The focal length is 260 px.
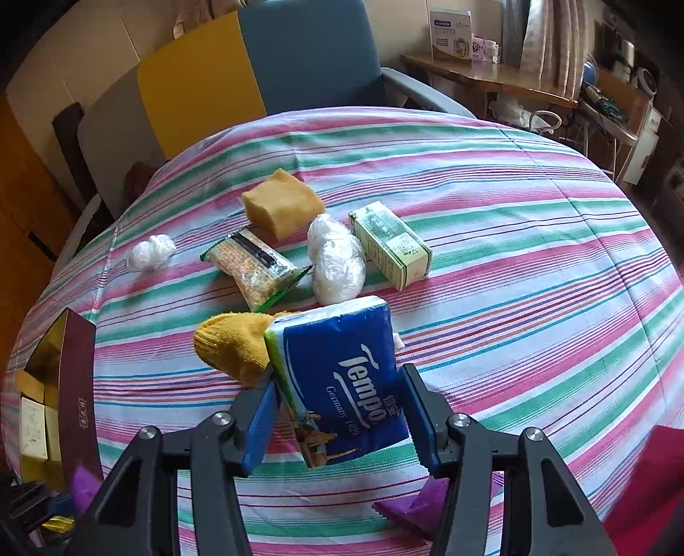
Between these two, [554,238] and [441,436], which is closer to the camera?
[441,436]

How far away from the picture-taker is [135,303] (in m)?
0.247

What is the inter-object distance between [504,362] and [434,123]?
0.346 meters

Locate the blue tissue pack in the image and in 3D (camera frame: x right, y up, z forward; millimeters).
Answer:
(342, 381), at (1, -32, 100)

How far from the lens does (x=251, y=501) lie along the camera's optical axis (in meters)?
0.136

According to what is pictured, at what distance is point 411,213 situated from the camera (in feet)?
0.791

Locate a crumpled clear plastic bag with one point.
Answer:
(337, 261)

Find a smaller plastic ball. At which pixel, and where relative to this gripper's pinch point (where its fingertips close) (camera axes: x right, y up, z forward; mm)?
(149, 252), offset (-222, 90, 115)

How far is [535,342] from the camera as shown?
0.161m

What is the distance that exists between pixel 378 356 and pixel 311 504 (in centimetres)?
12.0

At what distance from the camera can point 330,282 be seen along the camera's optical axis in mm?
180

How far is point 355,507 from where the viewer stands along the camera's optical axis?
12.8 cm

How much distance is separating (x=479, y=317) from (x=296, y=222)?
0.182 metres

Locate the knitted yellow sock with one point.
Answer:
[231, 342]

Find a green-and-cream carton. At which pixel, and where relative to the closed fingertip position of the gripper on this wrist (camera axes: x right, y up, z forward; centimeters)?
(390, 244), offset (3.7, 7.7, 6.2)

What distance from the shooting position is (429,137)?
305 millimetres

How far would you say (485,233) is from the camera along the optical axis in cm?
21.9

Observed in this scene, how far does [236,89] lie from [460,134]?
2.179ft

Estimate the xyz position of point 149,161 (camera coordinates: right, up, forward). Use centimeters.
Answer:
(-66.2, 47.8, 64.3)

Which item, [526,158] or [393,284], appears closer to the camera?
[393,284]

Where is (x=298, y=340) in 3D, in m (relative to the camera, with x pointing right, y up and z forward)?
(-0.015, -0.015, 0.097)

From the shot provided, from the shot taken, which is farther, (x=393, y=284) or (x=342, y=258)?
(x=393, y=284)

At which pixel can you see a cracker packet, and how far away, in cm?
[252,265], 20.7 cm
